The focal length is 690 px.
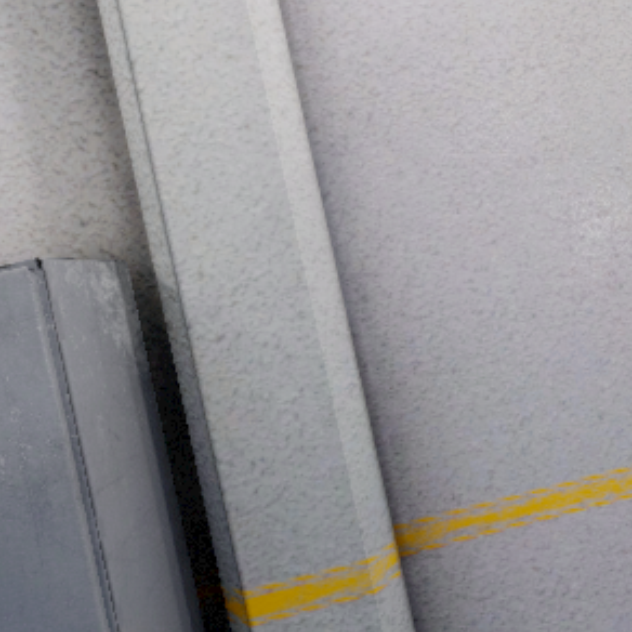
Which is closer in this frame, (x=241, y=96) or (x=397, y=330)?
(x=241, y=96)

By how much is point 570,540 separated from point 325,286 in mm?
1263

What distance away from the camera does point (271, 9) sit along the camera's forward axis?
7.46 feet

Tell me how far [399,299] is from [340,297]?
23cm

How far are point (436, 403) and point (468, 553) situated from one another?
54 cm

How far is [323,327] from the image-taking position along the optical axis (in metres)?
2.28

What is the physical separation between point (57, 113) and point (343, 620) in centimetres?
194

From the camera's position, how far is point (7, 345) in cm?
192

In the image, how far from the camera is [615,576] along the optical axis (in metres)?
2.44

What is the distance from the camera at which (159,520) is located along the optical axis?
236 centimetres

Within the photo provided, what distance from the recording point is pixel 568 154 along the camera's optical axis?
235 cm

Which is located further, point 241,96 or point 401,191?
point 401,191

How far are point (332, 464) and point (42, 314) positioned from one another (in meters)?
0.95

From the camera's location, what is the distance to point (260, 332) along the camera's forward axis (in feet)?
7.47

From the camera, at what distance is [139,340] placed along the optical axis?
2482 mm

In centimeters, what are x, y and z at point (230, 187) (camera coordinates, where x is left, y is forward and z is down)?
(25, 226, -42)

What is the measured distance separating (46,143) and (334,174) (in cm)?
99

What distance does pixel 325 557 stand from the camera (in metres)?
2.30

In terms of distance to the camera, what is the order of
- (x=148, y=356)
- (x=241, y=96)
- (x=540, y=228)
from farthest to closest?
(x=148, y=356)
(x=540, y=228)
(x=241, y=96)

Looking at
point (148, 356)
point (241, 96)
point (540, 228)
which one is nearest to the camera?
point (241, 96)

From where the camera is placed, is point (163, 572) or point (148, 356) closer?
point (163, 572)

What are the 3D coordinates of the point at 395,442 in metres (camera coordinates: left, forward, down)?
(-0.30, 2.49, 0.44)

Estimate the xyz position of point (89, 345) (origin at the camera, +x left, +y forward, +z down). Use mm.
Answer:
(606, 2108, 67)
